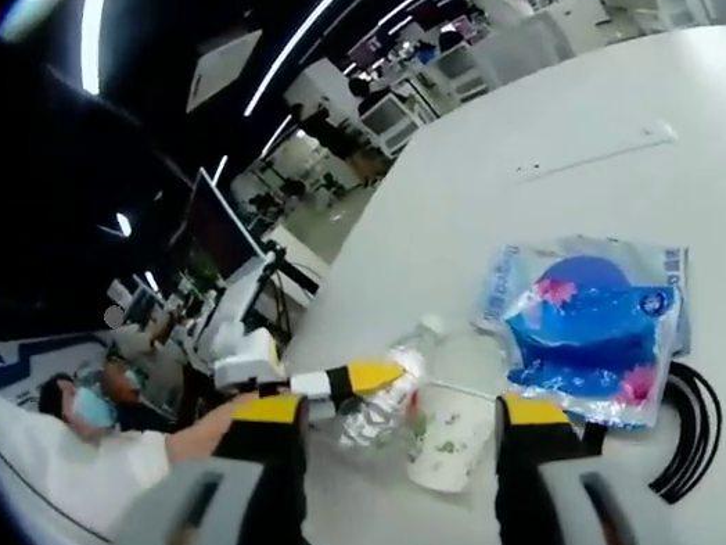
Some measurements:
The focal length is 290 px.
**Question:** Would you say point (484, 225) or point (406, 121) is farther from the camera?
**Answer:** point (406, 121)

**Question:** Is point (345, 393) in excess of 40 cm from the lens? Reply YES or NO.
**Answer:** NO

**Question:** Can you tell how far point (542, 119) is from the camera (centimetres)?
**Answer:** 44.2 cm

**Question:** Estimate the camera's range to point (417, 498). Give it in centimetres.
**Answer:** 20.8 cm

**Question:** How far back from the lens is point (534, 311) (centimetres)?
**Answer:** 20.8 cm

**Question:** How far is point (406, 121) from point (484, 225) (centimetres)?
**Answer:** 248.7 cm

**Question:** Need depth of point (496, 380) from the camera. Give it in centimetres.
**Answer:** 23.5 cm

